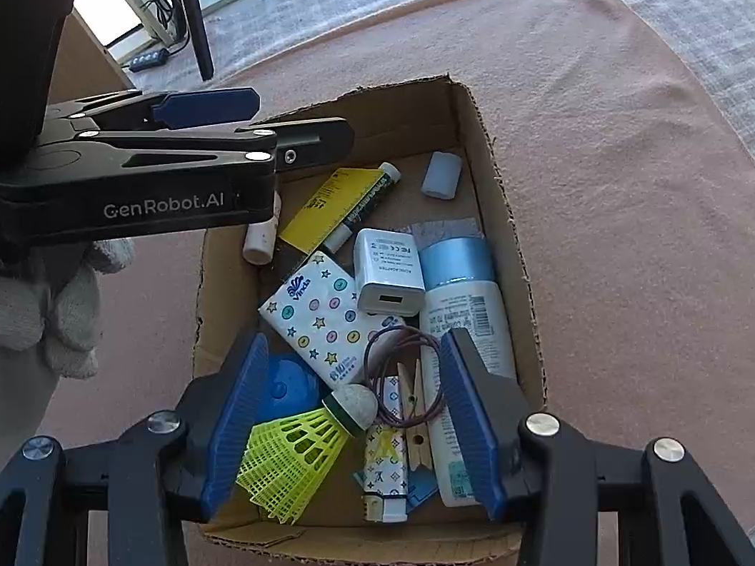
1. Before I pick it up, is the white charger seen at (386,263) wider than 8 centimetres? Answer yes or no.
no
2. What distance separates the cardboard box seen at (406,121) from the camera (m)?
0.293 metres
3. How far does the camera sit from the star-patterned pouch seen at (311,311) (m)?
0.249 metres
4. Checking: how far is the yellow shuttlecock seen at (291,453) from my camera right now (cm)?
19.1 centimetres
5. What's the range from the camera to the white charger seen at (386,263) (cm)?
23.9 centimetres
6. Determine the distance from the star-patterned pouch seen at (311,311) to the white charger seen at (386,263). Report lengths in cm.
5.2 centimetres
